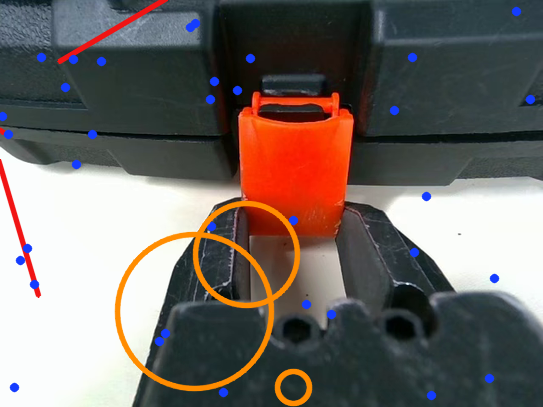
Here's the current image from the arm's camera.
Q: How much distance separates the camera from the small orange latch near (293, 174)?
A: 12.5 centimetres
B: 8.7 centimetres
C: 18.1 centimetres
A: B: 8.7 centimetres
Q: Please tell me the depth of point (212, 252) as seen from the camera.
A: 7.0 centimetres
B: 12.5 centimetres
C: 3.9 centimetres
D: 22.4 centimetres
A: A: 7.0 centimetres
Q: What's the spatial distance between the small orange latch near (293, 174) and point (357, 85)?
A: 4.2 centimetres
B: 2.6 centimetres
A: B: 2.6 centimetres
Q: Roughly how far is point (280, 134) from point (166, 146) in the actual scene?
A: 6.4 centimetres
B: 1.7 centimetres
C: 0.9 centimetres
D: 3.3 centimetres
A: D: 3.3 centimetres
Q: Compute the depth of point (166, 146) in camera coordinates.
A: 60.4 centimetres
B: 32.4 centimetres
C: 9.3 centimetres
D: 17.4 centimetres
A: C: 9.3 centimetres
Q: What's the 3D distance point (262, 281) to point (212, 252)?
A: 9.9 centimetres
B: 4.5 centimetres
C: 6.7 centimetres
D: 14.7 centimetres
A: B: 4.5 centimetres
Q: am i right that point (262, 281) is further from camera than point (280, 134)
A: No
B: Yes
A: B: Yes
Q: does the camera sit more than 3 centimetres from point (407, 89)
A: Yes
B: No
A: A: Yes
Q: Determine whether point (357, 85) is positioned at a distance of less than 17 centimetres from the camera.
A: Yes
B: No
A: A: Yes
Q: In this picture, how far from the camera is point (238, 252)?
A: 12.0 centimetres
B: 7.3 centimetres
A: B: 7.3 centimetres
